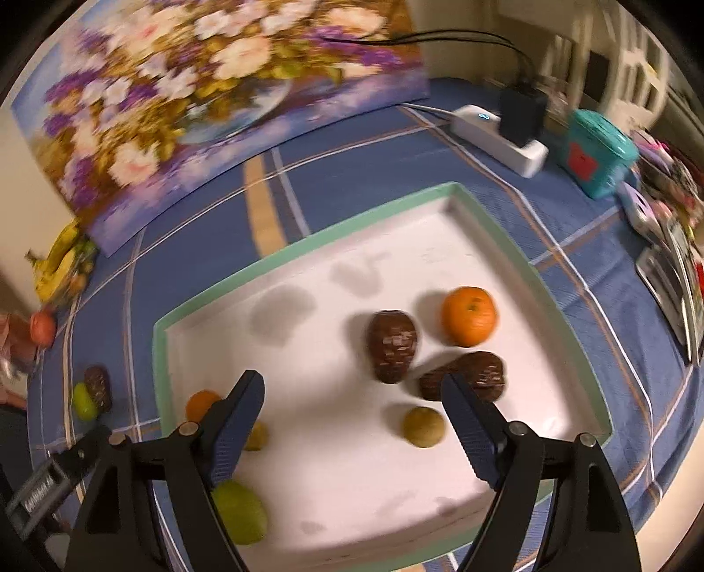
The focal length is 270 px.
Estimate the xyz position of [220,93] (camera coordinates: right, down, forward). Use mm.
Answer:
(-166, -266, 236)

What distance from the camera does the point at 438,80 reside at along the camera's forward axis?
35.9 centimetres

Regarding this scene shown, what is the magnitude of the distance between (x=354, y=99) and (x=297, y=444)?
40.8 centimetres

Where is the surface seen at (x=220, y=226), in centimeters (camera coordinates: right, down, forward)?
(-14.5, -8.5, 26.7)

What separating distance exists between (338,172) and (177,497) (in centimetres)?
29.1

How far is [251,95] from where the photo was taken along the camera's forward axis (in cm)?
25.5

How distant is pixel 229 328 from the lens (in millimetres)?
213

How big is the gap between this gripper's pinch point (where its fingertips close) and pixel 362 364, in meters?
0.05

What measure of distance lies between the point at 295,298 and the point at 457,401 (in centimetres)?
15.4

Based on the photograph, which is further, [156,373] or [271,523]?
[156,373]

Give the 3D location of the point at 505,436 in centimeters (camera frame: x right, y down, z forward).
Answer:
(4.7, 4.1, 6.5)

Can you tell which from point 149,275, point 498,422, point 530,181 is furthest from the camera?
point 149,275

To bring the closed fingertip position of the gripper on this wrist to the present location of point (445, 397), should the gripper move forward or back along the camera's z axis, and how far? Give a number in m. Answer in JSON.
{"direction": "back", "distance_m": 0.028}

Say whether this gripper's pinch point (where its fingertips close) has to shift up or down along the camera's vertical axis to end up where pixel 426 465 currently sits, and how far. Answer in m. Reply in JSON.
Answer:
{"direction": "down", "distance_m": 0.068}

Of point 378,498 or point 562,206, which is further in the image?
point 562,206

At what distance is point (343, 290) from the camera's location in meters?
0.21

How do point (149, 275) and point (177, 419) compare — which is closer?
point (177, 419)

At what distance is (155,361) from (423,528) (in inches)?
9.53

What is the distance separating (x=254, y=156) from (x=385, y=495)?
0.41 meters

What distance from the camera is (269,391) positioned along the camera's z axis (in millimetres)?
186

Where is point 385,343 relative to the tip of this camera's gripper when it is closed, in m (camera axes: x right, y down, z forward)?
(0.019, -0.012, 0.028)

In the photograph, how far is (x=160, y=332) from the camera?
19.8 centimetres

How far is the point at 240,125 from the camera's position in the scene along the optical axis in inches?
11.05

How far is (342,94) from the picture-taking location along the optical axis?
290 mm

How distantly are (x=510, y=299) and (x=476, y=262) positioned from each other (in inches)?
1.59

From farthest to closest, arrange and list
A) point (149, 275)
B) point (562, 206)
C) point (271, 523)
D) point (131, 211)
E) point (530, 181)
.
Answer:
point (131, 211) → point (149, 275) → point (530, 181) → point (562, 206) → point (271, 523)

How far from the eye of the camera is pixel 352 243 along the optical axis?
218 mm
